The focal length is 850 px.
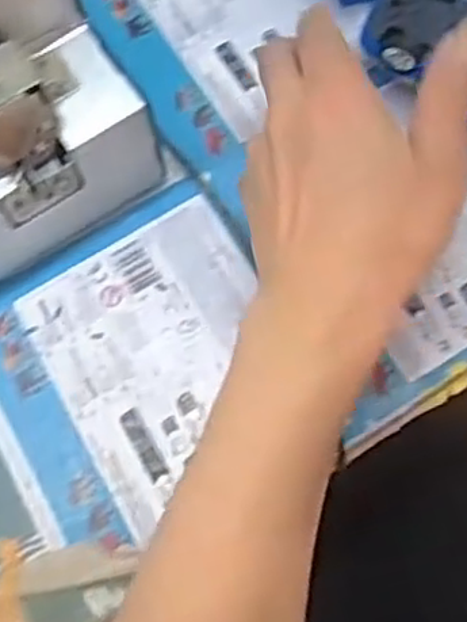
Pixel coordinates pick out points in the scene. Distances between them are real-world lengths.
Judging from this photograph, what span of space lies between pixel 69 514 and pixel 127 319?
0.298 feet

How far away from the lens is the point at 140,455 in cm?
39.8

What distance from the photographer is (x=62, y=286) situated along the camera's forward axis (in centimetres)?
42.2

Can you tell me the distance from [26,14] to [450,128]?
0.187 meters

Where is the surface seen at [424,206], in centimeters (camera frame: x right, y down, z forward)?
(7.2, -4.0, 32.4)

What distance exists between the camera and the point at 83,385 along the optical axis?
1.338ft

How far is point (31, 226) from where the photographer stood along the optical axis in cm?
41.7

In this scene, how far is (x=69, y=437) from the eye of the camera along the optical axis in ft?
1.319

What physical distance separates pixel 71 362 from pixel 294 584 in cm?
14.9

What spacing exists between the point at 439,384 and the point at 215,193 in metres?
0.141

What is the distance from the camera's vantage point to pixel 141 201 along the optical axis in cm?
43.2

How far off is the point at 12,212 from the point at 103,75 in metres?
0.072

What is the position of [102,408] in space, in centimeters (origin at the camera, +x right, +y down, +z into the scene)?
(-6.1, 4.4, 40.4)

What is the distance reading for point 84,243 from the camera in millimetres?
429

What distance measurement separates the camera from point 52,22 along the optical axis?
0.361m

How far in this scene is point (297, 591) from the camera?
1.079ft

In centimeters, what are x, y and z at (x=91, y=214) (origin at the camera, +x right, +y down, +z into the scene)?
(-7.2, -4.9, 42.6)
